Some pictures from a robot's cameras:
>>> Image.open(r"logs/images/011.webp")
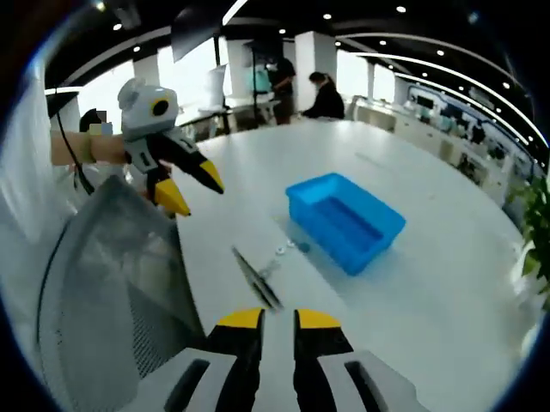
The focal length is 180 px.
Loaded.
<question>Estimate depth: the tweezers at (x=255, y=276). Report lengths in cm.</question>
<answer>23.5</answer>
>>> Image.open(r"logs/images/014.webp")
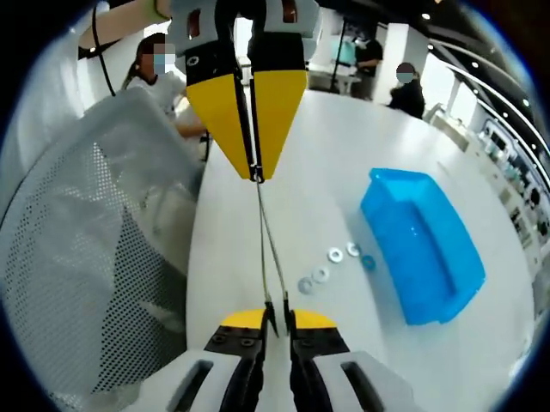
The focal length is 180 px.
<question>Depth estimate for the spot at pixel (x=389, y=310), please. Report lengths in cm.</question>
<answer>13.6</answer>
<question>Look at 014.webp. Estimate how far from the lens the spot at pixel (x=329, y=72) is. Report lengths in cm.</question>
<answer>144.3</answer>
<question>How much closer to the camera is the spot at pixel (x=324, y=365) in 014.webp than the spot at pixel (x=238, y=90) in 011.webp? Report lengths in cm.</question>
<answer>342.7</answer>
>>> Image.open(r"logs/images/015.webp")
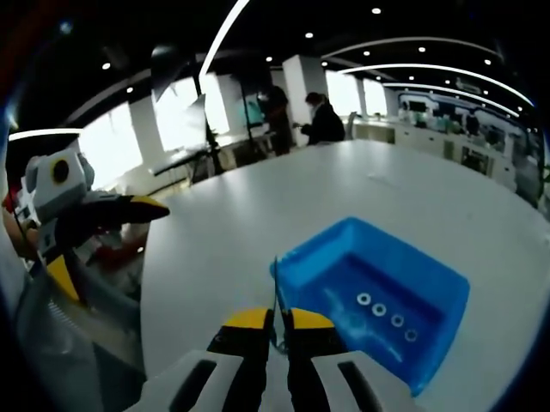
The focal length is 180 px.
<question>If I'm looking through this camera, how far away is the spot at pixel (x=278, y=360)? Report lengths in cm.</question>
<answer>13.0</answer>
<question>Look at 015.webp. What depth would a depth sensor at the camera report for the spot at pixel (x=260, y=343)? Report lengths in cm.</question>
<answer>6.3</answer>
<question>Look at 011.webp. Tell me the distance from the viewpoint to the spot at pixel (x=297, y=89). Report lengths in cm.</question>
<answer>354.0</answer>
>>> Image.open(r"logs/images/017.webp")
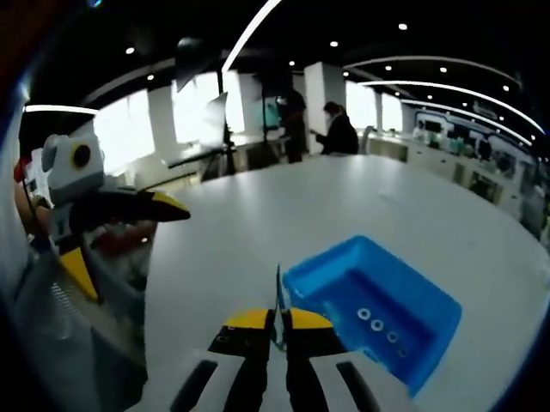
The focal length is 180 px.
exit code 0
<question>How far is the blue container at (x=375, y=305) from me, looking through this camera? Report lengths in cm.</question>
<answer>17.7</answer>
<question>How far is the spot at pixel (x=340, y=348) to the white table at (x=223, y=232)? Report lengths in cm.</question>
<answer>32.4</answer>
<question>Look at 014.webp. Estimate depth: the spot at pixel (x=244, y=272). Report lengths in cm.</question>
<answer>15.6</answer>
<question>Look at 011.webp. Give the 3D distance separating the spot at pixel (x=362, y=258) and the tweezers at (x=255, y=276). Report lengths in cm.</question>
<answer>13.8</answer>
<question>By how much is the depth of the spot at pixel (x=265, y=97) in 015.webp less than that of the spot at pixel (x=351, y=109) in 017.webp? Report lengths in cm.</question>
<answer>212.9</answer>
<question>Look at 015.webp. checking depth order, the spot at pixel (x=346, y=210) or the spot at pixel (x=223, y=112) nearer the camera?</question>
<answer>spot at pixel (x=346, y=210)</answer>
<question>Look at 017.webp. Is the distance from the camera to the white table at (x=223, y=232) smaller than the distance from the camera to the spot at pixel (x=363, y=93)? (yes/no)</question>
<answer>Yes</answer>
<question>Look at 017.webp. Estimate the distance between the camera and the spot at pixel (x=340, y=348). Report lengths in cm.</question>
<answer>5.7</answer>
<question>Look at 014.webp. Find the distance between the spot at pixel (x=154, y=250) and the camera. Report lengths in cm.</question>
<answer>15.0</answer>
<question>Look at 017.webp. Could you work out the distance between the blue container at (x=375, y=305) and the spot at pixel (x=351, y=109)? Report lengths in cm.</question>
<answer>548.8</answer>
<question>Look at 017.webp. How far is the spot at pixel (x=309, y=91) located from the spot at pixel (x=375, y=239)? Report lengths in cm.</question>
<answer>441.8</answer>
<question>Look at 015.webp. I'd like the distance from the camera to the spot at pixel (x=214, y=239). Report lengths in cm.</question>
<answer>31.5</answer>
